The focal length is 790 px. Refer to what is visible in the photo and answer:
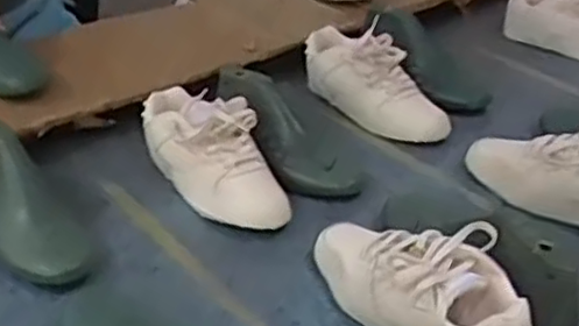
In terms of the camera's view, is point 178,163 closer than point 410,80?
Yes

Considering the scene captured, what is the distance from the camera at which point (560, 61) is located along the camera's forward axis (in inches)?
55.03

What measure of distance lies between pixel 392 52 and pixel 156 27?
1.298ft

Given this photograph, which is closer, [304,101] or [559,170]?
[559,170]

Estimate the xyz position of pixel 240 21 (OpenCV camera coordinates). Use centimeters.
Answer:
(-8.3, -24.1, 134.6)

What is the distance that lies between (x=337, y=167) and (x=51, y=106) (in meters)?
0.41

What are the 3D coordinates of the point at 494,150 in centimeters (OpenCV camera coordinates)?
(25.1, -1.5, 95.5)

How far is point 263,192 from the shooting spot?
90.4 cm

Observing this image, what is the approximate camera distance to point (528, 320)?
26.07 inches

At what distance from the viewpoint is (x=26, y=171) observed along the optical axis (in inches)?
33.74

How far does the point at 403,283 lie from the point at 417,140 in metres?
0.47

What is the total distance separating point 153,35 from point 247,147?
0.45 meters

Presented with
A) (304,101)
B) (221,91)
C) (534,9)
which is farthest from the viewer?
(534,9)

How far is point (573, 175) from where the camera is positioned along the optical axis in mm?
856

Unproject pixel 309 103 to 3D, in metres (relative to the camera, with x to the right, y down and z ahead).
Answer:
(0.031, -0.093, 1.220)

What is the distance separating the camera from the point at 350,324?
763 mm

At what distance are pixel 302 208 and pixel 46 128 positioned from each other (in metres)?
0.36

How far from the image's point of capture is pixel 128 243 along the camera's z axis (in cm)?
86.7

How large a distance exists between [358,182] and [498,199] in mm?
177

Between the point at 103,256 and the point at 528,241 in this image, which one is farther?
the point at 103,256

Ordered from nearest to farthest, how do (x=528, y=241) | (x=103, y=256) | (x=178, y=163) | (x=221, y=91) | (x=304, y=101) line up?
(x=528, y=241)
(x=103, y=256)
(x=178, y=163)
(x=221, y=91)
(x=304, y=101)

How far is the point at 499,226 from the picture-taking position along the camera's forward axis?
0.75 meters

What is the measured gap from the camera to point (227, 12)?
1.37 metres
